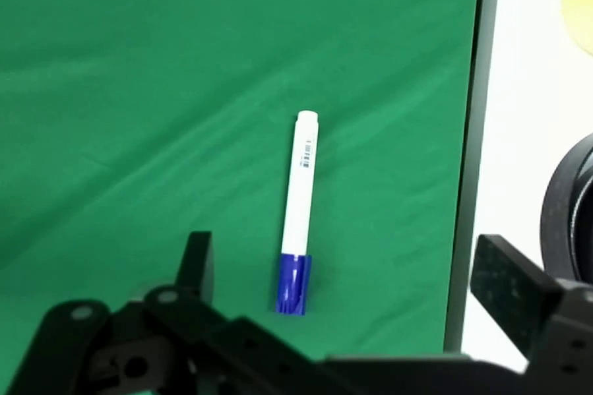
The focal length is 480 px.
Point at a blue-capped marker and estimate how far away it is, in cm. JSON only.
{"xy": [295, 262], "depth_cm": 30.9}
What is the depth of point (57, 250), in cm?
28.9
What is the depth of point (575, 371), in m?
0.084
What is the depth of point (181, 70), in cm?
31.8
